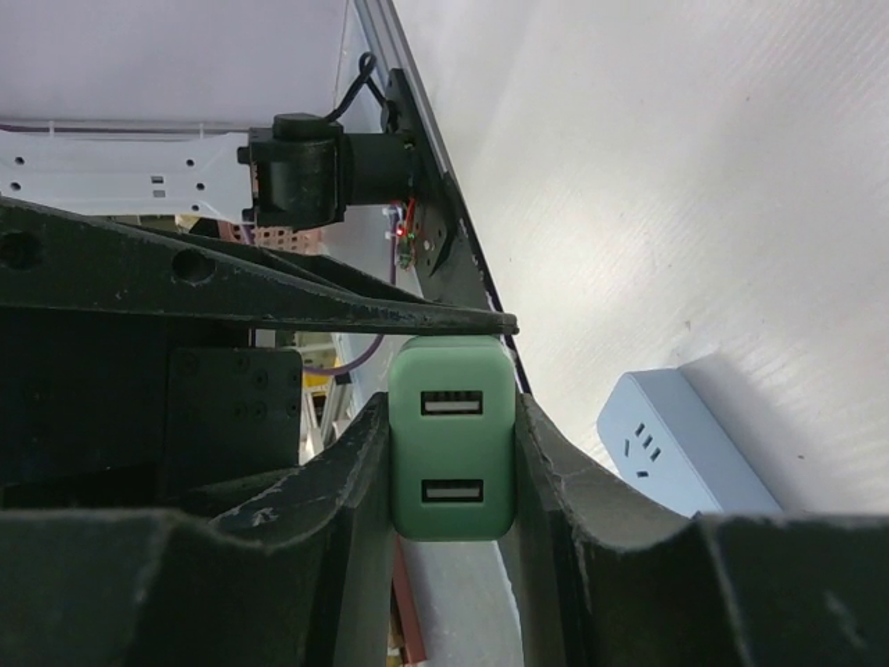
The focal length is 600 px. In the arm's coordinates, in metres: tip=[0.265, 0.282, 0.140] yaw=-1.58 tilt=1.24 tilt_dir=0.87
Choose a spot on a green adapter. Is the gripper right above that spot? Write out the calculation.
Green adapter: at (453, 389)
Where the gripper would land: (817, 345)
Gap right in the image ~ 0.025 m, after correcting for the viewing angle (in raw pixels, the point is left of the landing spot)
Gap up in the image ~ 0.013 m, after correcting for the viewing angle (in raw pixels, the point is below the landing spot)
Image right, in the arm's axes = (cos(yaw), sin(yaw)) = (cos(-1.58), sin(-1.58)) = (-0.009, -1.000)
Image up, in the arm's axes = (-sin(yaw), cos(yaw)) = (1.000, -0.009)
Move = gap right * image right + gap up * image up = 0.025 * (-0.009, -1.000) + 0.013 * (1.000, -0.009) = (0.013, -0.025) m
Target = tip + move = (0.265, 0.282) + (0.013, -0.025) = (0.278, 0.257) m
Length of the move = sqrt(0.013**2 + (-0.025)**2) = 0.028 m
Lined up (within 0.02 m)? 0.028 >= 0.02, so no
